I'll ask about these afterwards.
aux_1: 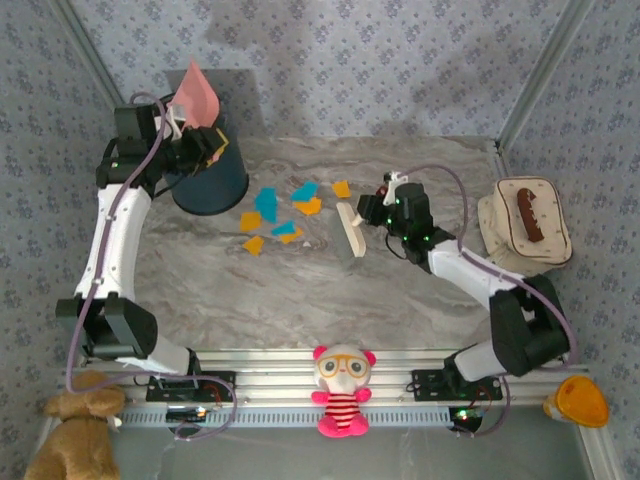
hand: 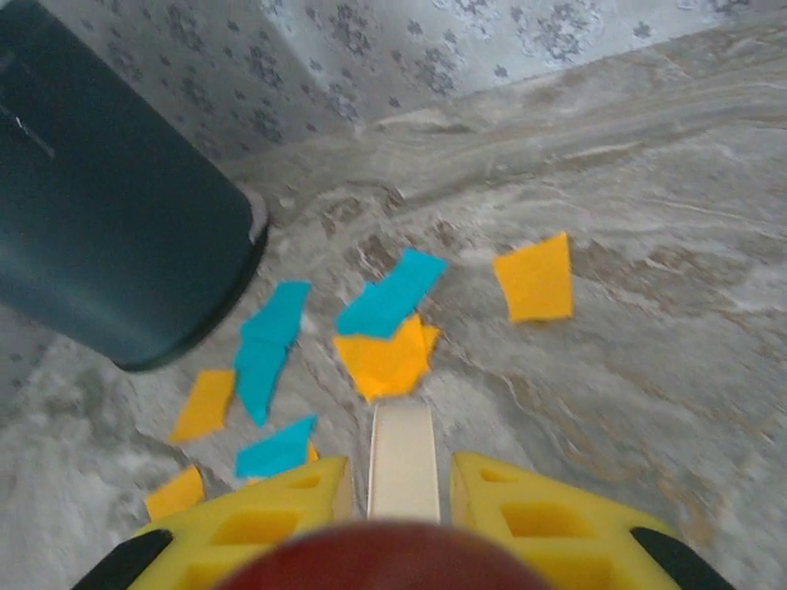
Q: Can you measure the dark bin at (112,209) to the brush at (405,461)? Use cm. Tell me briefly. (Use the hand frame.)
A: About 37.9 cm apart.
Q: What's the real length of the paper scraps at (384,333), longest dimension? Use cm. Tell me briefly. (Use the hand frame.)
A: Roughly 8.5 cm at its longest.
